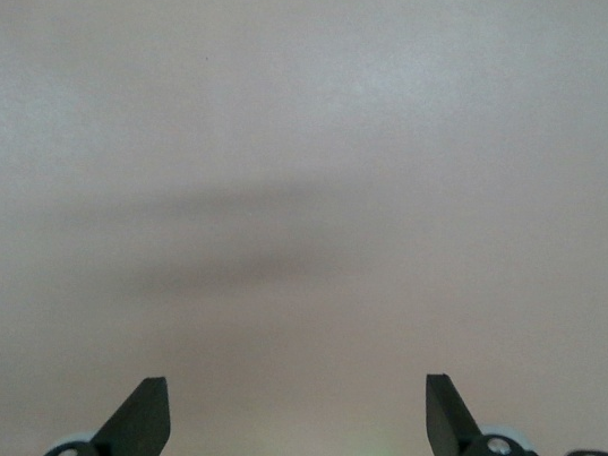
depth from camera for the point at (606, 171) approximately 0.588 m
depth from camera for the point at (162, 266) approximately 0.658 m
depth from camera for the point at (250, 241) approximately 0.644 m
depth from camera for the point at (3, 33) approximately 0.591 m
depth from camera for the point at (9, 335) approximately 0.694 m
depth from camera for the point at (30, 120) approximately 0.617 m
